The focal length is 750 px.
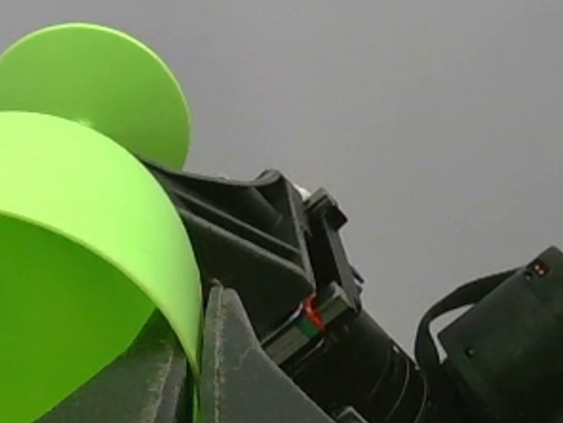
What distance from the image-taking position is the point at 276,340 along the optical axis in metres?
0.23

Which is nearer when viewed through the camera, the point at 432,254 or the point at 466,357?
the point at 466,357

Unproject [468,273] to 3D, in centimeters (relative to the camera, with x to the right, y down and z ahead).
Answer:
(15.0, 5.0, 60.9)

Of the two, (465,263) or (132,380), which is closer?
(132,380)

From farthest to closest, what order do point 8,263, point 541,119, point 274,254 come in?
point 541,119 → point 274,254 → point 8,263

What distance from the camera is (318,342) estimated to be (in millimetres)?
232

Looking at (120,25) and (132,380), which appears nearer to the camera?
(132,380)

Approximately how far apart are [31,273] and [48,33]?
0.12 meters

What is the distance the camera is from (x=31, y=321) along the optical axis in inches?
6.06

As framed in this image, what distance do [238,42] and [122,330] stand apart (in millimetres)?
459

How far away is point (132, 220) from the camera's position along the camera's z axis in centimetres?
12.4

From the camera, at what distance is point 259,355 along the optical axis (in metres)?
0.11

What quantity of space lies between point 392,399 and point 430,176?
33.8 cm

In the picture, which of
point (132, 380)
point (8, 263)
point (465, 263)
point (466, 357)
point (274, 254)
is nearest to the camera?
point (132, 380)

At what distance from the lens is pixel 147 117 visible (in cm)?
25.3

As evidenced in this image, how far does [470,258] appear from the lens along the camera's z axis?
23.83 inches

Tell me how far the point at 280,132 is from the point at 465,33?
6.21 inches

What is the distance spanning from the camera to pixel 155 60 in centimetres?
24.9

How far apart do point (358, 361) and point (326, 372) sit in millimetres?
13

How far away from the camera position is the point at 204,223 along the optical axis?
0.21 meters

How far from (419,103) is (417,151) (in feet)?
0.12

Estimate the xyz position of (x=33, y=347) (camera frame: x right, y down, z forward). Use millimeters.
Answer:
(-52, 29, 154)

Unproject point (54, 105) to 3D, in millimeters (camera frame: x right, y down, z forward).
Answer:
(-77, -36, 248)
